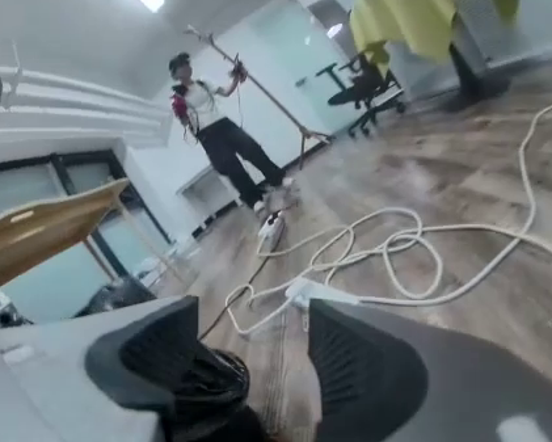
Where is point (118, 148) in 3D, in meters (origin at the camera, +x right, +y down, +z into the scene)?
(-2.336, -1.050, 2.274)

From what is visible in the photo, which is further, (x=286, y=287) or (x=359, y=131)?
(x=359, y=131)

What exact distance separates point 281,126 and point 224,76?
132.3cm

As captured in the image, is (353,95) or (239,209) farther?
(239,209)

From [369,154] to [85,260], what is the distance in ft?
8.748

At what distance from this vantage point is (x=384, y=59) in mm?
977

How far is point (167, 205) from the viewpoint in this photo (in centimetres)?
258.9

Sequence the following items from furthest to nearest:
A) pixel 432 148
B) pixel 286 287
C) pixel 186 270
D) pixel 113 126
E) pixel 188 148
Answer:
pixel 188 148
pixel 113 126
pixel 186 270
pixel 432 148
pixel 286 287

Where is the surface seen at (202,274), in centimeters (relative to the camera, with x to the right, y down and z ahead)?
(-41.2, 31.4, 106.5)

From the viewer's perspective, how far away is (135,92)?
9.247 ft

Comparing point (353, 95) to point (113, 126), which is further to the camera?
point (113, 126)

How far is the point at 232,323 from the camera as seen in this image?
50.5 centimetres

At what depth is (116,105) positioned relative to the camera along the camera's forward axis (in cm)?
180.5

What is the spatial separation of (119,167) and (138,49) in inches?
94.44

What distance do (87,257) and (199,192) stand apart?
2190mm

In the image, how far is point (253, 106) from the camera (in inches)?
115.40

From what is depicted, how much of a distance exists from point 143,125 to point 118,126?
0.574 metres

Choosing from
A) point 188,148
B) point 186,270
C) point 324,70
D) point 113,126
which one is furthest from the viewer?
point 188,148

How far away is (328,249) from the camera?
0.563 meters

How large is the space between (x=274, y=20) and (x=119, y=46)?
2.744 meters

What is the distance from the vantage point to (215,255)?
127.4 cm

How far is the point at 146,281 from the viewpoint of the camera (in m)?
1.675

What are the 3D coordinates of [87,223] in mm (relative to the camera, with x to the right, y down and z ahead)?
(-1251, 47, 978)
